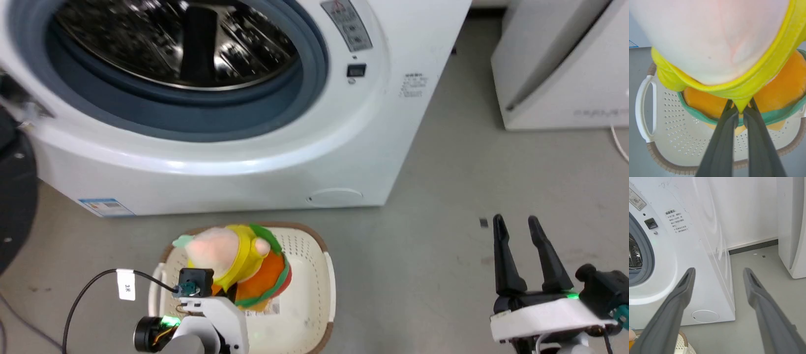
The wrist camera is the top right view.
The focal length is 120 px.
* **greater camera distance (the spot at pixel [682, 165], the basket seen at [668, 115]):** basket seen at [668, 115]
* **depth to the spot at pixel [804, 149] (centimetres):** 33
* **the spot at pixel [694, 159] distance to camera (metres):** 0.26
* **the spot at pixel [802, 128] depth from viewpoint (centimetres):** 21
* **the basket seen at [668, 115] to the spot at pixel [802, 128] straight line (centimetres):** 28
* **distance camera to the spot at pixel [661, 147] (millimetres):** 242
